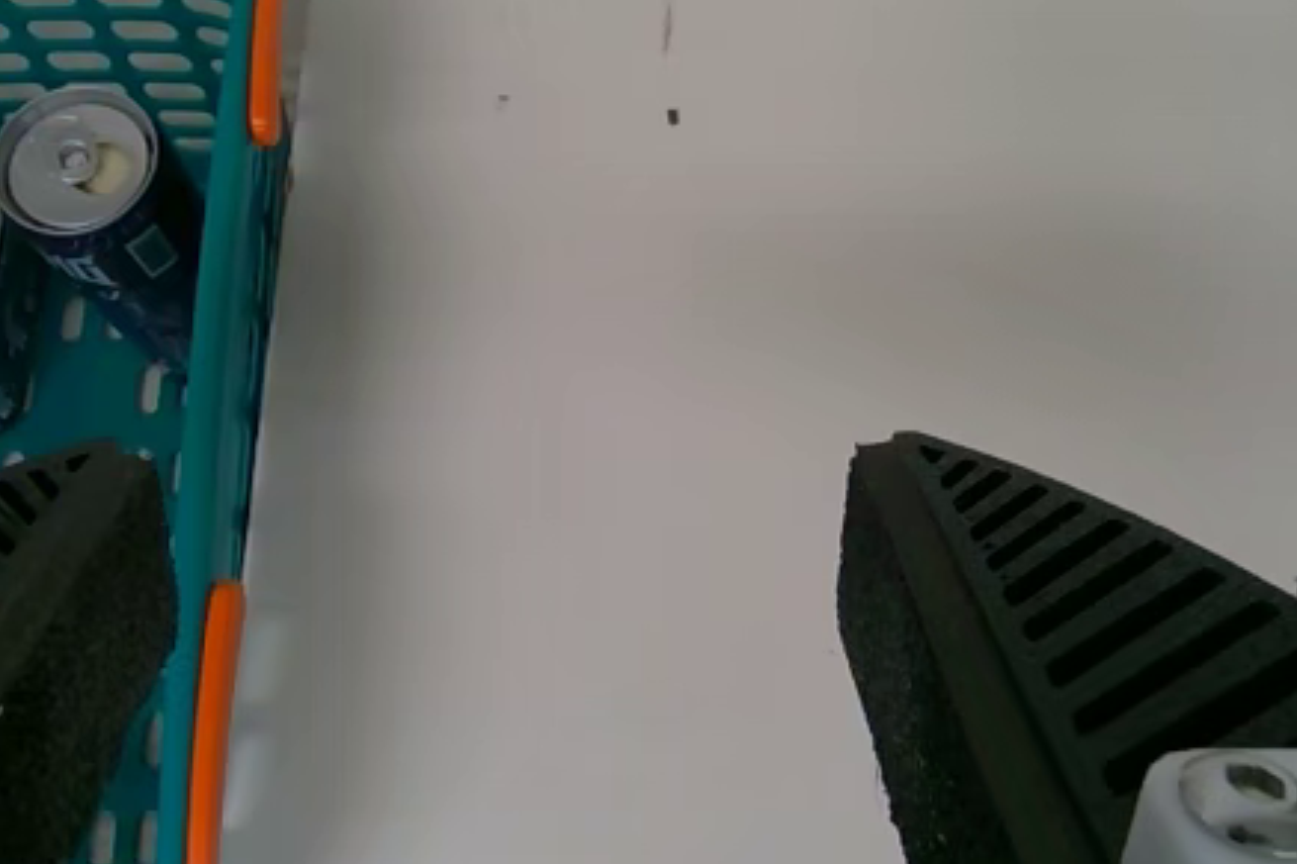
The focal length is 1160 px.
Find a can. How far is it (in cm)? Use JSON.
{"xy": [87, 176], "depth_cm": 37.0}
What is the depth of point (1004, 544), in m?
0.098
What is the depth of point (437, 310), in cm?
36.9
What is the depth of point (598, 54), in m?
0.400
